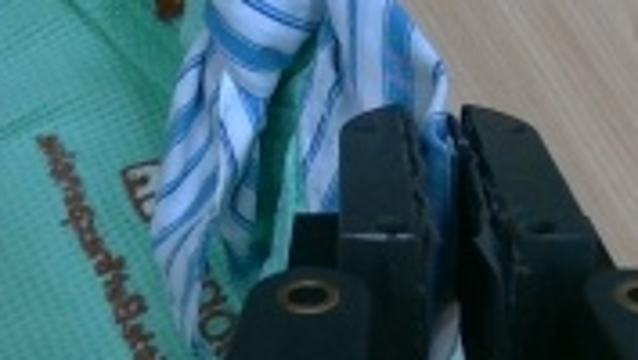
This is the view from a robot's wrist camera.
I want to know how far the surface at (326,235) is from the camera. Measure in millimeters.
84 mm, roughly.

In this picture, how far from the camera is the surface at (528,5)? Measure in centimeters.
Depth: 24.1 cm.

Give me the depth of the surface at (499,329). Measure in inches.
2.9 in or so.

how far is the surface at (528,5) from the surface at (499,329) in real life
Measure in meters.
Close to 0.187 m.

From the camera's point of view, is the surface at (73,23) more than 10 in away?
No.

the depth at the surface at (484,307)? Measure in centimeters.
About 7.8 cm from the camera.

